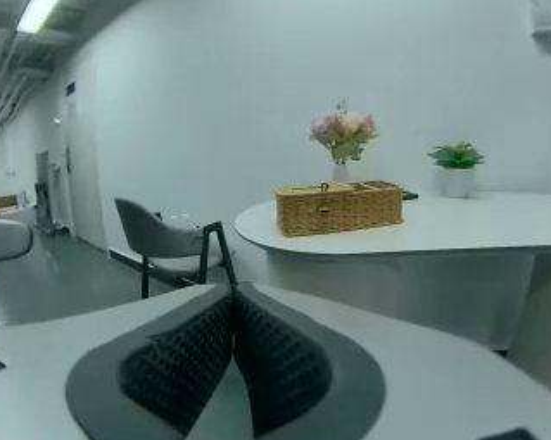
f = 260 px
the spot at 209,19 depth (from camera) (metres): 1.3
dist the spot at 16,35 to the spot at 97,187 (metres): 2.2
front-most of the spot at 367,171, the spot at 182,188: spot at 367,171
